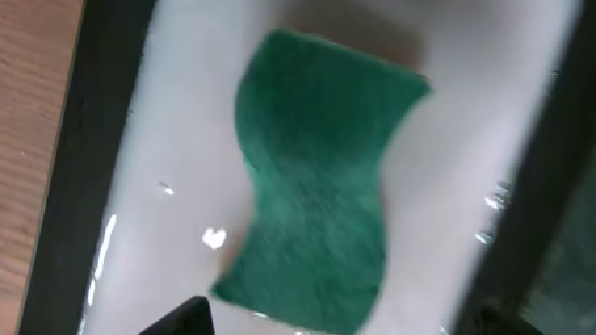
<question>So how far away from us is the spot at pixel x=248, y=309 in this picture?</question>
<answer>17.8 centimeters</answer>
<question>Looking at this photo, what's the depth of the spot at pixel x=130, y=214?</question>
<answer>20.1 centimeters</answer>
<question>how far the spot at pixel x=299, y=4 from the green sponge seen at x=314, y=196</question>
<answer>8.0 centimeters</answer>
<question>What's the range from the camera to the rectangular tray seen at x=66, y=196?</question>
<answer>16.7 centimeters</answer>
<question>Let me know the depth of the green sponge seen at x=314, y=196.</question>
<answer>16.9 centimeters</answer>
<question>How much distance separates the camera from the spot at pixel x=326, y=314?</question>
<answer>17.6 centimeters</answer>
